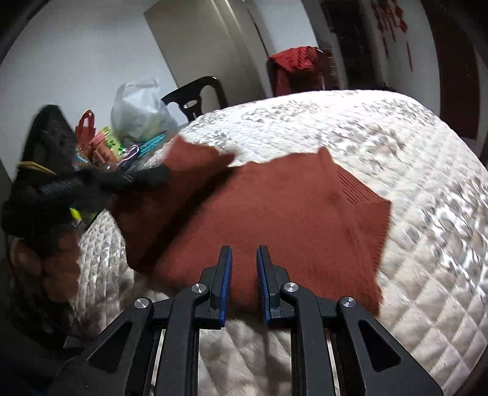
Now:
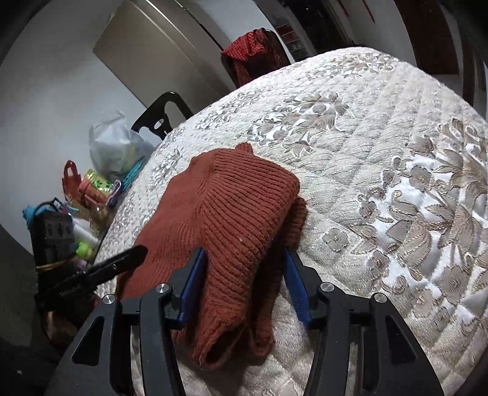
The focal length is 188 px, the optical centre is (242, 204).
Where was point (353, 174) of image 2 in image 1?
[416, 194]
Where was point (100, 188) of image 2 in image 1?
[111, 148]
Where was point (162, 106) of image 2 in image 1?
[199, 87]
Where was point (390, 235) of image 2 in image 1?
[442, 237]
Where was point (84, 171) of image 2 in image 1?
[99, 127]
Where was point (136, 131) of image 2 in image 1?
[166, 104]
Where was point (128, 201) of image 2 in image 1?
hidden
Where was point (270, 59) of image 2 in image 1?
[313, 78]
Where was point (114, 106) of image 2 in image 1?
[148, 73]
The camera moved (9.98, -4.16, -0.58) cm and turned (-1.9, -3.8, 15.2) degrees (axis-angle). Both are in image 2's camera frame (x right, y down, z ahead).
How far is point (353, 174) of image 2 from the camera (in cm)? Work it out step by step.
Same point in image 1: (416, 194)
Lens distortion: too large to triangulate
Estimated depth: about 13.0 cm
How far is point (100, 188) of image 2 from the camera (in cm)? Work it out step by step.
Same point in image 1: (111, 148)
Lens distortion: too large to triangulate
Estimated depth: about 77.4 cm
